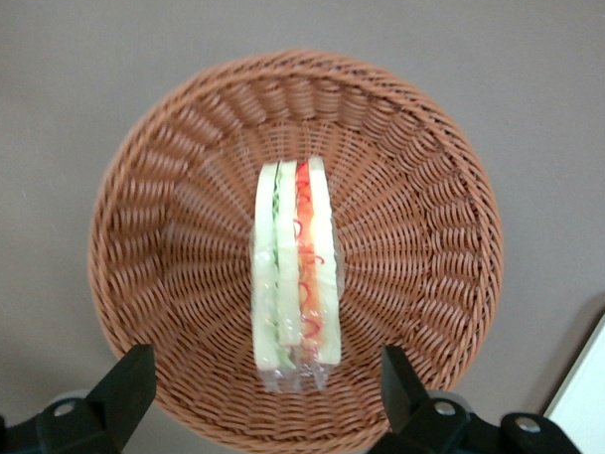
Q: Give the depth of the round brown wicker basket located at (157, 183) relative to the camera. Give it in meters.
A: 0.29 m
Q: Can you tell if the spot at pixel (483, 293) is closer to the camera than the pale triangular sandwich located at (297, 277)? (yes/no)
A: no
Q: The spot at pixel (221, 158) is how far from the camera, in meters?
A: 0.30 m
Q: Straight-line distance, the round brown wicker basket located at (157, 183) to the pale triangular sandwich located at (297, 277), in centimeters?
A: 14 cm
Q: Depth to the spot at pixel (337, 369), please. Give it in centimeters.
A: 33 cm
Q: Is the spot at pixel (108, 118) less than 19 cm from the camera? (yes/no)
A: no
